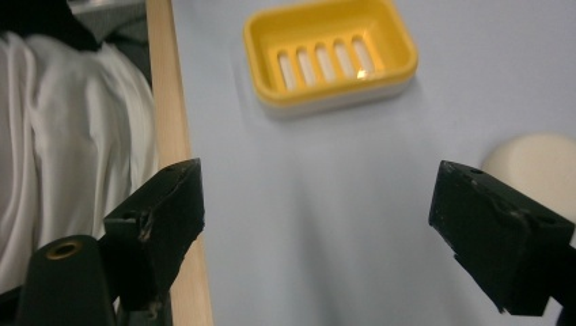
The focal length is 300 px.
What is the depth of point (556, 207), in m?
0.181
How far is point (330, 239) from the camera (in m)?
0.213
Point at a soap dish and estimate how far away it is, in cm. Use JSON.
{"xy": [330, 52], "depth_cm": 26.4}
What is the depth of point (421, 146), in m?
0.238
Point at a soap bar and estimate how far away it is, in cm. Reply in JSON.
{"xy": [537, 159], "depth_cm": 19.3}
